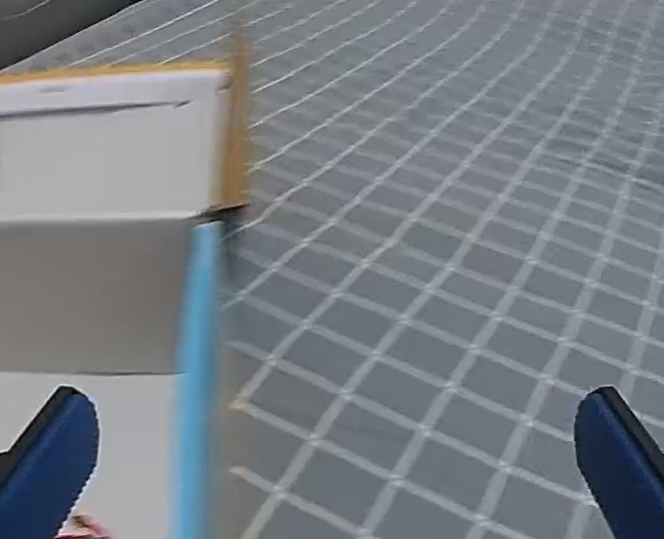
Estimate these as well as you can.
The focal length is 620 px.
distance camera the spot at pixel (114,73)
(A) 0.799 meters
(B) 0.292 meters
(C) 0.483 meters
(C) 0.483 meters
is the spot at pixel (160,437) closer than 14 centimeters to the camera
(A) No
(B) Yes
(A) No
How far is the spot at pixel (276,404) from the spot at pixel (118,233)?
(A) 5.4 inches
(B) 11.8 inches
(A) 5.4 inches
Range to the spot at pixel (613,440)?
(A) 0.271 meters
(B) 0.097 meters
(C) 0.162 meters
(B) 0.097 meters
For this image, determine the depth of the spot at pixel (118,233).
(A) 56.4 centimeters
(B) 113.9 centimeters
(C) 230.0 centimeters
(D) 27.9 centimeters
(D) 27.9 centimeters
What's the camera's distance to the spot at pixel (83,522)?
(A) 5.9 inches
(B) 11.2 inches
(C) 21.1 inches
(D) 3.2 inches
(B) 11.2 inches
